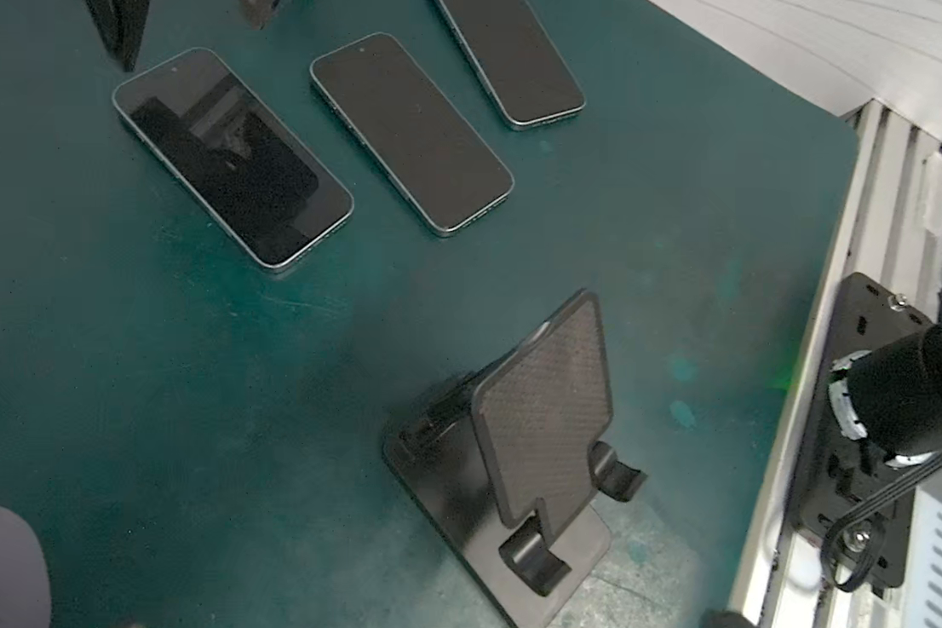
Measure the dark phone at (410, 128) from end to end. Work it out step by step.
Actual span ≈ 14.5 cm
Edge pixels: (342, 47), (481, 213)
Span in the image = √((481 - 342)² + (213 - 47)²) = 217 px
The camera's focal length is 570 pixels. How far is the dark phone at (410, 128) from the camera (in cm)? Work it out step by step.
Distance from the camera = focal length × actual span / span in the image = 570 × 14.5 / 217 = 38.1 cm
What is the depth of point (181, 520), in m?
0.26
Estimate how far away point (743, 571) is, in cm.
31.2
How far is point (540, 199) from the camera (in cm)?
38.6
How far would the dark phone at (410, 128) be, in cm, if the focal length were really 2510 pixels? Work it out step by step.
Distance from the camera = focal length × actual span / span in the image = 2510 × 14.5 / 217 = 167.7 cm
